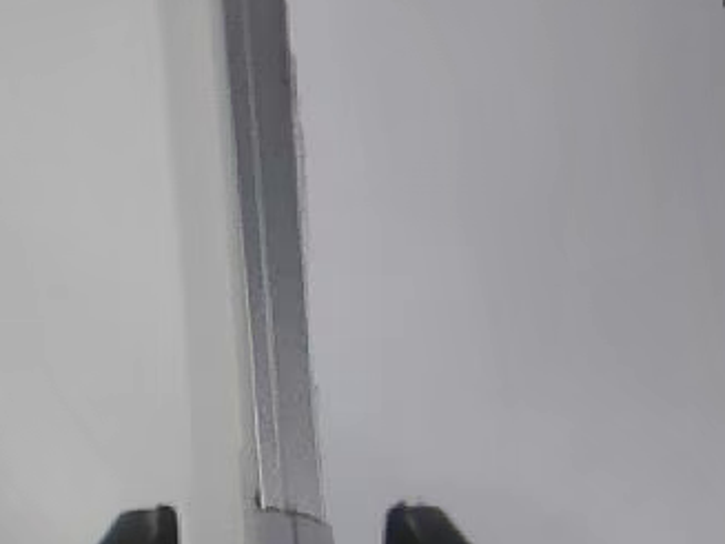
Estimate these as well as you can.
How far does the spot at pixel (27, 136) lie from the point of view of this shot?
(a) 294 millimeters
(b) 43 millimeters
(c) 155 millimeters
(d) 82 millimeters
(a)
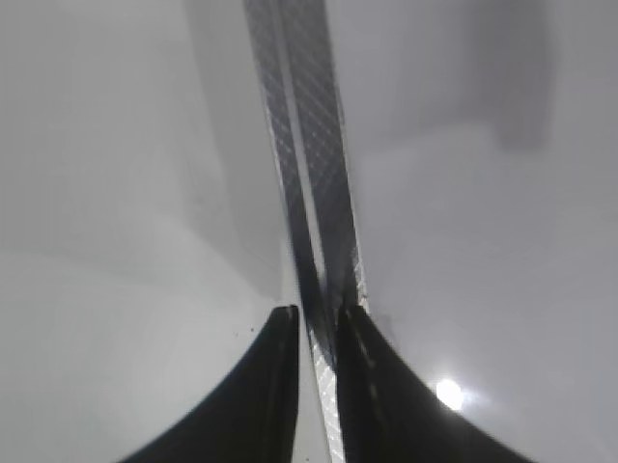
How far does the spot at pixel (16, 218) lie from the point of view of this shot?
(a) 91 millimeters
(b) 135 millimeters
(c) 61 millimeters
(b)
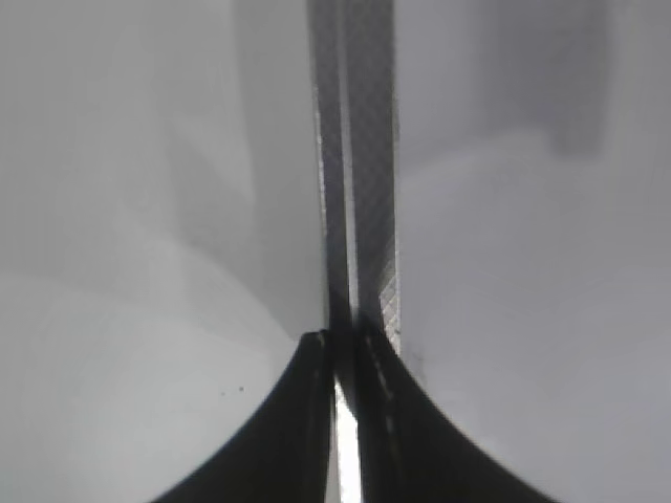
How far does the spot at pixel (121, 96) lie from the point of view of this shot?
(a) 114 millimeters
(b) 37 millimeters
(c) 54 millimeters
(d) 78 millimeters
(a)
